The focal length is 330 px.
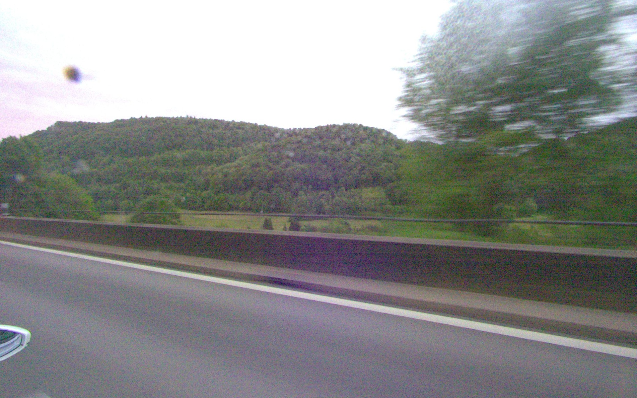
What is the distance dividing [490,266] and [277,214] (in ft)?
14.1

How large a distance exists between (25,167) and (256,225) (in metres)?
94.1

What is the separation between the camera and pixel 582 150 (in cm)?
2513

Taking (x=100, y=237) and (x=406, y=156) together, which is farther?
(x=406, y=156)

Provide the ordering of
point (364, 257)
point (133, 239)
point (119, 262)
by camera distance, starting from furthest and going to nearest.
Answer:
point (133, 239) > point (119, 262) > point (364, 257)

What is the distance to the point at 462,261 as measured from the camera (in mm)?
5145

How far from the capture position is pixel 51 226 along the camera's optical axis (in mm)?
13294

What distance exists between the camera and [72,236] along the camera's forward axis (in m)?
12.3

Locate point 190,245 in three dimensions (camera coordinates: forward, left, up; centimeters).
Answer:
(865, 339, -105)

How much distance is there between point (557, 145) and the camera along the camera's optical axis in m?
22.0

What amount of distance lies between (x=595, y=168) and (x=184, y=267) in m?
30.9

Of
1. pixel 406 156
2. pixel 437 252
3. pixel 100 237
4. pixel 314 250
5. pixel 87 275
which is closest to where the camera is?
pixel 437 252

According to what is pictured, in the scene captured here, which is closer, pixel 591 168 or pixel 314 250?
pixel 314 250

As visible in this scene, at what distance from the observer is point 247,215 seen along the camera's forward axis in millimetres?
7800

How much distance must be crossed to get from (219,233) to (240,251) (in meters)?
0.79

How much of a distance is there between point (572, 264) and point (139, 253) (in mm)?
9779

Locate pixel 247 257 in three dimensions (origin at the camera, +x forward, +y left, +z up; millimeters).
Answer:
(7595, 1670, -1169)

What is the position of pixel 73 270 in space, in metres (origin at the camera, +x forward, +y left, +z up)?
(7.59, 5.71, -1.46)

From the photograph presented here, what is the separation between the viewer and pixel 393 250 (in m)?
5.70

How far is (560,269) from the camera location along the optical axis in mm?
4493

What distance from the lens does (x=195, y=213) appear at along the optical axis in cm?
883

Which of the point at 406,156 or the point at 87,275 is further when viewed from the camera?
the point at 406,156

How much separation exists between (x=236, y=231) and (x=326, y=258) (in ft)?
8.31
